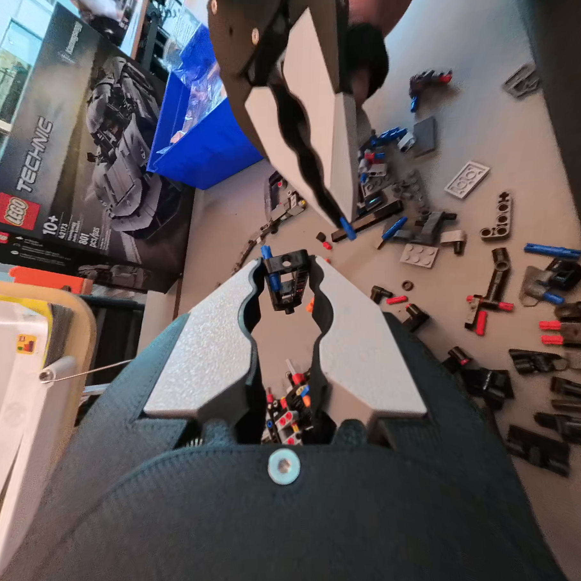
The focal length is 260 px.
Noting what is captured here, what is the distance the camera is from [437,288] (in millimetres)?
192

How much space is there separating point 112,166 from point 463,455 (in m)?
0.554

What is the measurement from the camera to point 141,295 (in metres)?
2.436

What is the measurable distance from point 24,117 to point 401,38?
1.603ft

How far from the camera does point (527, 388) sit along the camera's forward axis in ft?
0.493

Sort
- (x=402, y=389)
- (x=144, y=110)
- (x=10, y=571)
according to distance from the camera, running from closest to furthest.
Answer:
(x=10, y=571)
(x=402, y=389)
(x=144, y=110)

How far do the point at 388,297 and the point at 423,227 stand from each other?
59 mm

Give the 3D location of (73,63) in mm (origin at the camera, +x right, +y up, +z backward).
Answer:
(-343, 359, -400)

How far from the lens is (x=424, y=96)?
229 mm

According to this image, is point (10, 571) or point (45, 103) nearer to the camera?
point (10, 571)

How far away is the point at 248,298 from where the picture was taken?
100mm

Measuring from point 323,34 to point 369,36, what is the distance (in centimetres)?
3.1

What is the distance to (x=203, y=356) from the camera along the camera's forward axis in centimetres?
7.6

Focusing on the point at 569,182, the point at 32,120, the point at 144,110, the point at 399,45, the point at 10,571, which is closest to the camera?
the point at 10,571

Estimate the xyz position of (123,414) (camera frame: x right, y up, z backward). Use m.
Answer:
(-0.040, -0.030, -0.062)

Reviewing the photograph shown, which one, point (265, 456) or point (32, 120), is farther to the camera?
point (32, 120)

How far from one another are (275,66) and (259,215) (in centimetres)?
20.9

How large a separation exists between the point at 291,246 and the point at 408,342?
237 millimetres

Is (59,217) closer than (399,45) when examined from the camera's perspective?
No

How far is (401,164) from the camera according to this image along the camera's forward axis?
0.231 metres

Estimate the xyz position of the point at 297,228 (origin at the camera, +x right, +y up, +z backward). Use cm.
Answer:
(0.8, 7.3, -30.6)

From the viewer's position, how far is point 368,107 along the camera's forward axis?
0.886 ft

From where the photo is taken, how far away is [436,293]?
19.2 centimetres
